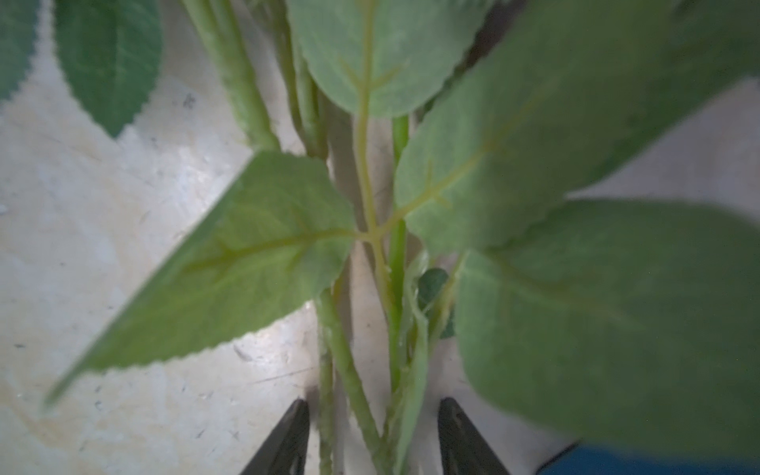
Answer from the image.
Operator: Find: distance between gripper tips and the stems at pixel 350,382.
Robot: Approx. 2.0 cm
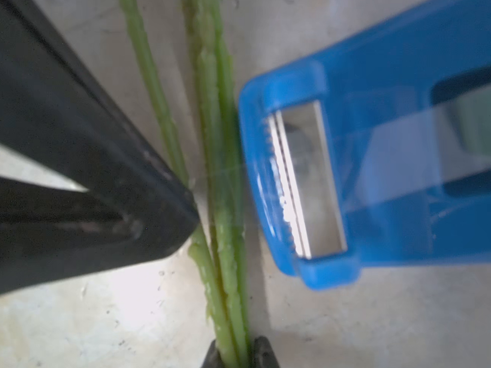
Operator: Find: distance between gripper tips and the stems at pixel 210,88.
Robot: Approx. 8.3 cm
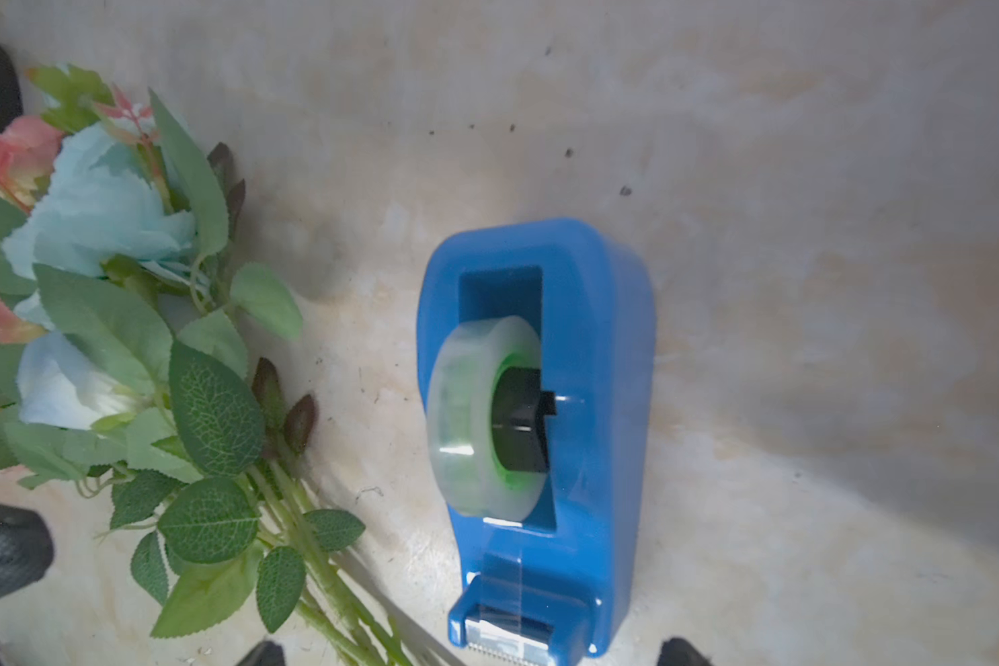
Operator: Find: distance between gripper tips and the tape.
Robot: Approx. 4.3 cm
